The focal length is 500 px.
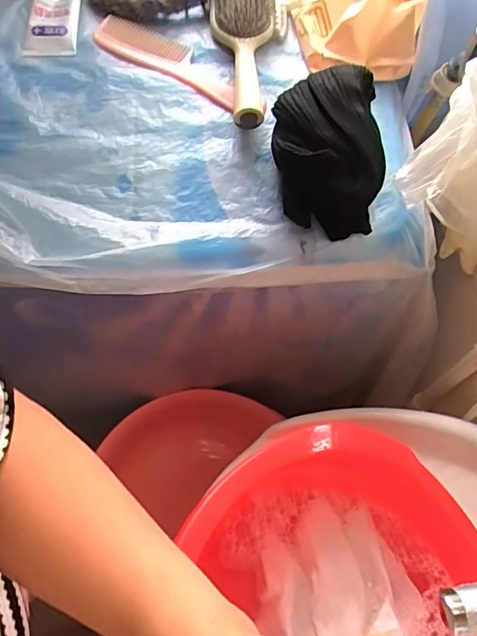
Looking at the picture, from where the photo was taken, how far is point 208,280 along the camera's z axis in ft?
1.560

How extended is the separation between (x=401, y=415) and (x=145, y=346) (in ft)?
1.038

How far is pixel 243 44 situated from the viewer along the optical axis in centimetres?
50.5

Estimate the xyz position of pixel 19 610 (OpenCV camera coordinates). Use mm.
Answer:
(-168, 223, 396)

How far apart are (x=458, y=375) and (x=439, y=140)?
339mm

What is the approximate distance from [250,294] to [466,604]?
0.999 ft

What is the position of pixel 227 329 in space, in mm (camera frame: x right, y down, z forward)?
(-13, 13, 601)

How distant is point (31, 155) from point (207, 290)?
0.726 feet

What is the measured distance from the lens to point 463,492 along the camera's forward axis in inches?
22.09

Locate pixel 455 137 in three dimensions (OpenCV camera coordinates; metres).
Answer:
(0.174, -0.145, 0.391)

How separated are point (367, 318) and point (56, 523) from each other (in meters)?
0.432

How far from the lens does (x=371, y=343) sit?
0.668 metres

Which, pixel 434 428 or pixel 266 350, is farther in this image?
pixel 266 350

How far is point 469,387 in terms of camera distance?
638 mm

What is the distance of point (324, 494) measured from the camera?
1.749 feet

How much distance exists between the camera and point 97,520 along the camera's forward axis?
26.8 cm

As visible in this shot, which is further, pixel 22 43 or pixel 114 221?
pixel 22 43

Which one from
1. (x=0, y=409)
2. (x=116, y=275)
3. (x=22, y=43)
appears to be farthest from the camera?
(x=22, y=43)

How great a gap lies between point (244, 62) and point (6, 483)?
44.5 cm

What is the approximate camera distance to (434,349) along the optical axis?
0.697 meters

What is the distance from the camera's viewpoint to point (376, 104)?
50.6 cm

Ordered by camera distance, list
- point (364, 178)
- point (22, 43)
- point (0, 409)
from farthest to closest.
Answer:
point (22, 43), point (364, 178), point (0, 409)

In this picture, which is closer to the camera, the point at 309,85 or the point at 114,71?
the point at 309,85
